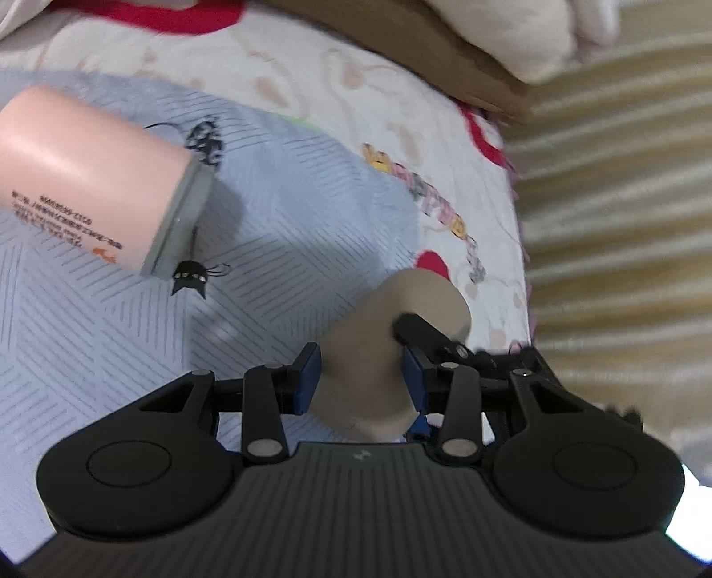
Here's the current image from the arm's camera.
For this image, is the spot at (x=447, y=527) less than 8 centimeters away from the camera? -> Yes.
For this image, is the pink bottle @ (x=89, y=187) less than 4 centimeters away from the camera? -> No.
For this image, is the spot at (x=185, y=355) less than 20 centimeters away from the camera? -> Yes.
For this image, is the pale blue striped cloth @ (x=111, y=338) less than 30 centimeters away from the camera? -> Yes.
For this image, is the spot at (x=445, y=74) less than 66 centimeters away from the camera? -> Yes.
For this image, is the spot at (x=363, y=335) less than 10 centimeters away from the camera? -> No.
